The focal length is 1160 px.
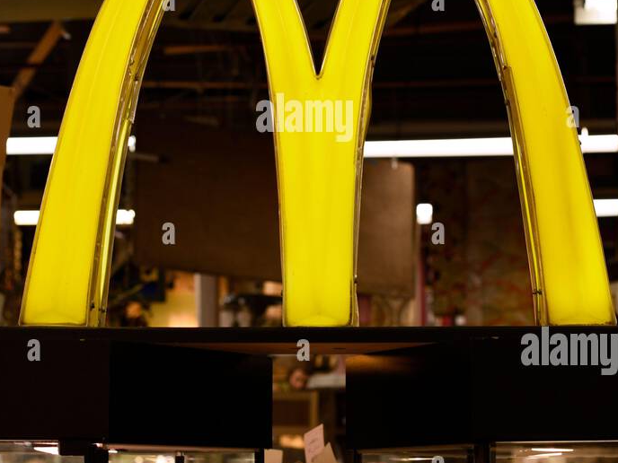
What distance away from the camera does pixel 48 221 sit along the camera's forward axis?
64.6 inches

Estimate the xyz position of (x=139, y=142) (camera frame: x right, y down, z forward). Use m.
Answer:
(-0.92, -0.49, 6.31)

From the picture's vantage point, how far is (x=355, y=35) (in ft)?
5.46

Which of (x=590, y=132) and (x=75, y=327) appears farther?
(x=590, y=132)

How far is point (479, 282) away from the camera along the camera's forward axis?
1255 centimetres

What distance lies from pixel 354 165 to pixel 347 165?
0.6 inches

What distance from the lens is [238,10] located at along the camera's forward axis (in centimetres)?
430

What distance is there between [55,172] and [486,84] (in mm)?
9898

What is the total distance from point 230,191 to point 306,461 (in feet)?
10.6

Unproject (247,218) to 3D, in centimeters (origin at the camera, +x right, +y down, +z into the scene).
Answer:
(-35, -8, 665)

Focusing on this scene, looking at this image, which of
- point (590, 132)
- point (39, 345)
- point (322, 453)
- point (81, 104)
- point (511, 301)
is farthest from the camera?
point (511, 301)

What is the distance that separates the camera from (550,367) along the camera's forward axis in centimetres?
134

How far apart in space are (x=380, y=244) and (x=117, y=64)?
18.1 feet

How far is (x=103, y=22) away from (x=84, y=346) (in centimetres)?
56

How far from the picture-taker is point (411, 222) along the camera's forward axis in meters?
7.33

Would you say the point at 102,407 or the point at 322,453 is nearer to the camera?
the point at 102,407

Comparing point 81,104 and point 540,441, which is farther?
point 81,104

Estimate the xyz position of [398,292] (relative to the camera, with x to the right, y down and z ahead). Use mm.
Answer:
(543, 372, 7109)

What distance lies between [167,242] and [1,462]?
4.77 metres

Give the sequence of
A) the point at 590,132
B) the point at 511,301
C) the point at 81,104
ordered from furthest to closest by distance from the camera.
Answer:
the point at 511,301 → the point at 590,132 → the point at 81,104

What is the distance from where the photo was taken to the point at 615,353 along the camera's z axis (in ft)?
4.43

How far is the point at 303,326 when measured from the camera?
5.21 ft

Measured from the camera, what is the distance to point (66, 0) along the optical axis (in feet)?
21.9
